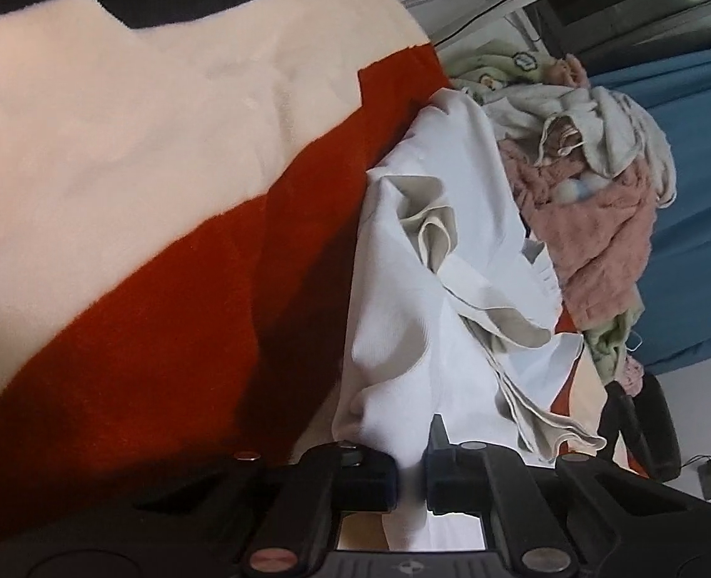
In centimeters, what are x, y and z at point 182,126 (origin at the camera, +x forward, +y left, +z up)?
(16.2, 6.7, 6.2)

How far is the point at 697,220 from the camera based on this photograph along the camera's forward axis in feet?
4.822

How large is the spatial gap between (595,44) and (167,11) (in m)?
1.748

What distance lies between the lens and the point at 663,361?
1865 millimetres

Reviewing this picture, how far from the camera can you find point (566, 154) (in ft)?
3.589

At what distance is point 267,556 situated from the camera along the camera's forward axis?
0.200 feet

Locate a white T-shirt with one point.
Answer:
(414, 328)

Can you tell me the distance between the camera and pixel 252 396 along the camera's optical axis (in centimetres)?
15.0

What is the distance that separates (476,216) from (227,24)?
22.6cm

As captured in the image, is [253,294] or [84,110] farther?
[253,294]

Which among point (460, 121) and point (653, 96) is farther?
point (653, 96)

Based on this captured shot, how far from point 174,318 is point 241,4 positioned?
0.611 ft

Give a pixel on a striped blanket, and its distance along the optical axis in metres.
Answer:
[95,140], 0.128 metres

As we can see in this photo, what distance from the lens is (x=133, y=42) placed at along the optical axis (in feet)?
0.483

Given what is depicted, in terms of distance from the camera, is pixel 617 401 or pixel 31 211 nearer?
pixel 31 211

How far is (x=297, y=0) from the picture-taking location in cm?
27.4

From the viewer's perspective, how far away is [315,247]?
202mm

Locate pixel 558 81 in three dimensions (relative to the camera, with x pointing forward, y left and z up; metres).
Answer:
(1.109, -0.538, 0.583)
